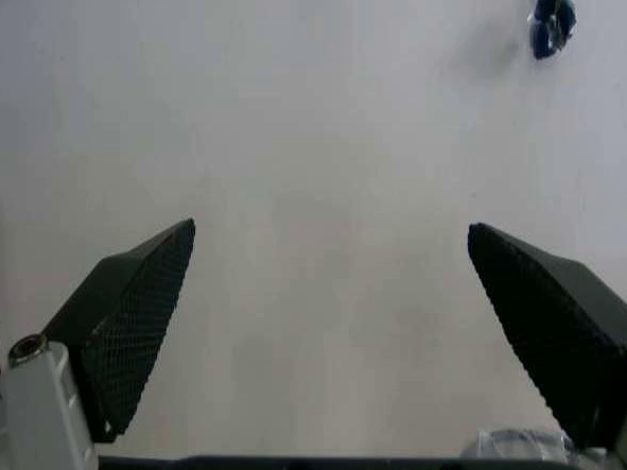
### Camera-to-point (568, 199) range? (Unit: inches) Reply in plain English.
The camera sees point (568, 199) at a depth of 20.8 inches.

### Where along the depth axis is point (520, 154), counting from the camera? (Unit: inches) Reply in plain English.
In this image, the depth of point (520, 154) is roughly 20.1 inches.

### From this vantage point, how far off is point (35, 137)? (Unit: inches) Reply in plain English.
From the viewpoint of this photo, point (35, 137) is 18.3 inches away.

